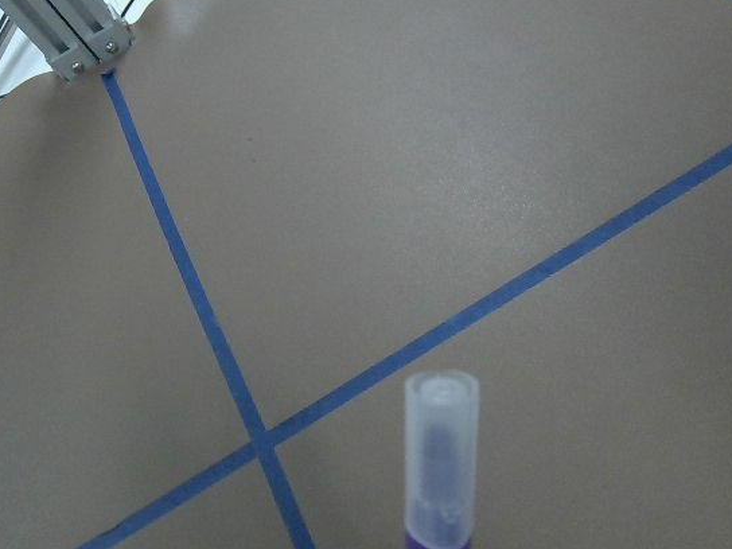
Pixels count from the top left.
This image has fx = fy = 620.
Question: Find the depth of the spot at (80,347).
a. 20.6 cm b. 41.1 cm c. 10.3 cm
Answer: b. 41.1 cm

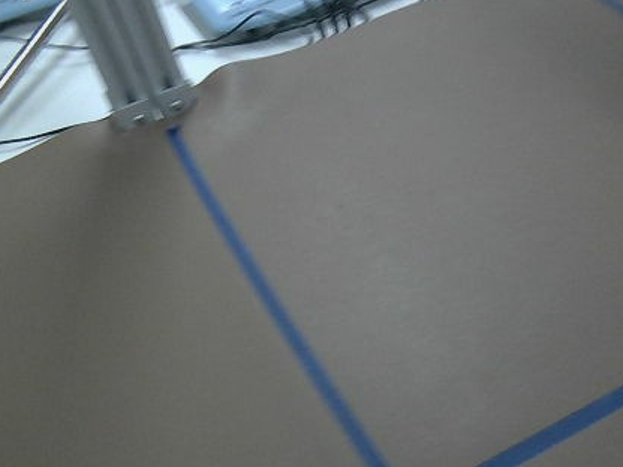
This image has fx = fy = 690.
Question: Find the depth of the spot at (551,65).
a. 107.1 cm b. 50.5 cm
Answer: b. 50.5 cm

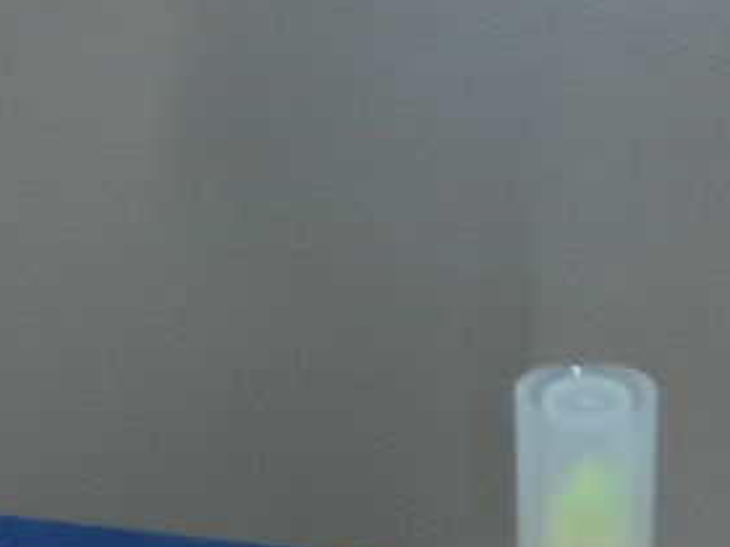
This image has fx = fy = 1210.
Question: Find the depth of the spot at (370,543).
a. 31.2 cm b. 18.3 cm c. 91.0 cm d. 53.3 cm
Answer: a. 31.2 cm

